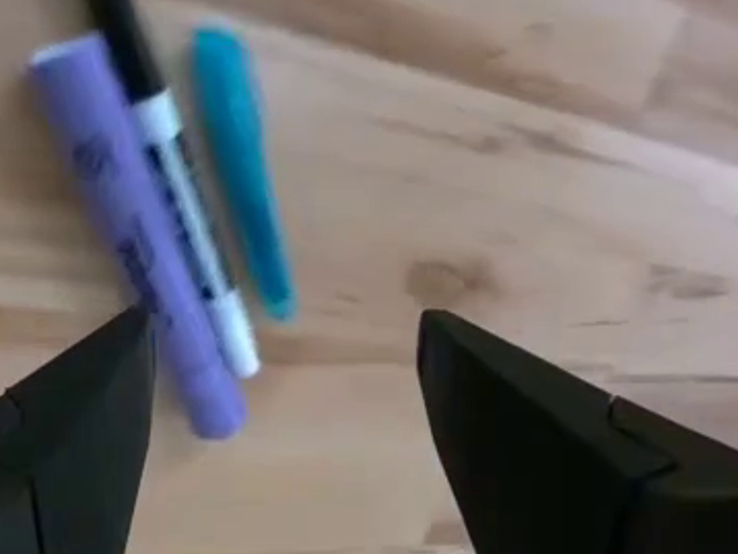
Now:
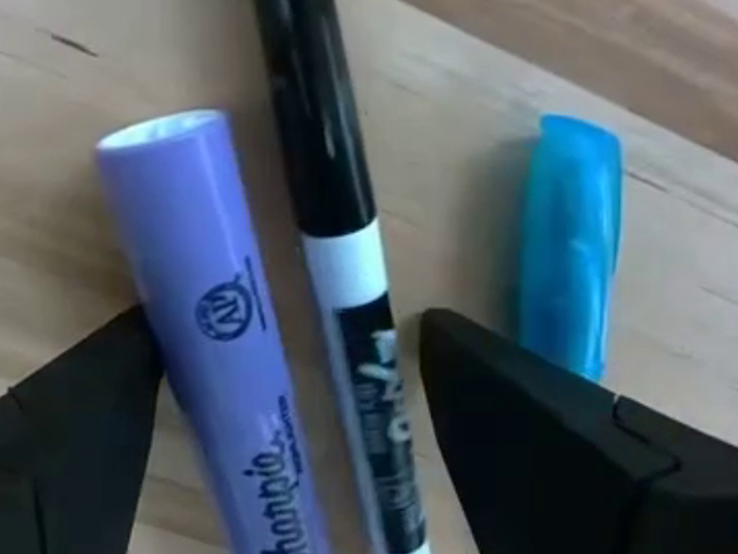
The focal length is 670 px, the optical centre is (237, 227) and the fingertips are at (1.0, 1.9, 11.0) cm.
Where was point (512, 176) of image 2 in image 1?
[192, 69]
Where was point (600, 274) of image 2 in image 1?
[245, 115]
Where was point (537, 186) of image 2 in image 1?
[203, 74]
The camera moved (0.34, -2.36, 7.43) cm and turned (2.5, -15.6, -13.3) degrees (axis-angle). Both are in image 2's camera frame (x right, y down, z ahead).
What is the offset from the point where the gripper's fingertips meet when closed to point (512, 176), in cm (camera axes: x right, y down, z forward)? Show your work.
Same point in image 1: (192, 69)
Lens distortion: small
Without the rotation = (192, 69) rotated by (-2.5, 15.6, 13.3) degrees = (410, 111)
Parallax in x = 410 - 512 = -102 px
Pixels from centre = 410 - 237 = 173 px
Depth = (focal length * move right - pixels from centre * move ahead) / parallax = (670 * 0.34 - 173 * 7.43) / (-102) = (227.8 - 1285.39) / (-102) = -1057.59 / (-102) = 10.4 cm
Right of the camera = (x - centre x) * depth / focal length = (512 - 237) * 10.4 / 670 = 4.3 cm
Down from the camera = (y - centre y) * depth / focal length = (176 - 227) * 10.4 / 670 = -0.8 cm
Offset = (right, down, depth) - fingertips = (4.3, -0.8, 10.4) - (1.0, 1.9, 11.0) = (3.3, -2.7, -0.6) cm
If I closed now, would that point be between the fingertips? no
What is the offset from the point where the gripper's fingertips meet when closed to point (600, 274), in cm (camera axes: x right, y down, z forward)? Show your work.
Same point in image 1: (245, 115)
Lens distortion: small
Without the rotation = (245, 115) rotated by (-2.5, 15.6, 13.3) degrees = (454, 167)
Parallax in x = 454 - 600 = -146 px
Pixels from centre = 454 - 237 = 217 px
Depth = (focal length * move right - pixels from centre * move ahead) / parallax = (670 * 0.34 - 217 * 7.43) / (-146) = (227.8 - 1612.31) / (-146) = -1384.51 / (-146) = 9.5 cm
Right of the camera = (x - centre x) * depth / focal length = (600 - 237) * 9.5 / 670 = 5.1 cm
Down from the camera = (y - centre y) * depth / focal length = (274 - 227) * 9.5 / 670 = 0.7 cm
Offset = (right, down, depth) - fingertips = (5.1, 0.7, 9.5) - (1.0, 1.9, 11.0) = (4.1, -1.2, -1.5) cm
If I closed now, would that point be between the fingertips? maybe
